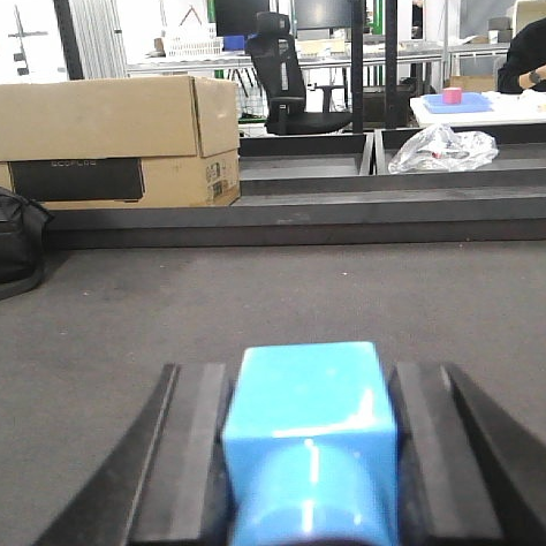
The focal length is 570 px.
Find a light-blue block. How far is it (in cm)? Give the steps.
Pixel: (311, 427)
Edge pixels: (224, 445), (396, 443)
Size in pixels = sqrt((396 - 224)^2 + (445 - 443)^2) = 172 px
Physical size: about 2.7 cm
Depth = focal length * physical size / size in pixels = 570 * 2.7 / 172 = 8.9 cm
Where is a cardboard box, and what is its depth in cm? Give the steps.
Pixel: (142, 142)
Edge pixels: (87, 81), (90, 206)
Size in pixels = sqrt((90 - 87)^2 + (206 - 81)^2) = 125 px
Physical size: about 21.1 cm
Depth = focal length * physical size / size in pixels = 570 * 21.1 / 125 = 96.2 cm
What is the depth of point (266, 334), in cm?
72.7
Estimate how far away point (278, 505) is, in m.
0.079
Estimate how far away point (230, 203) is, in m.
1.095
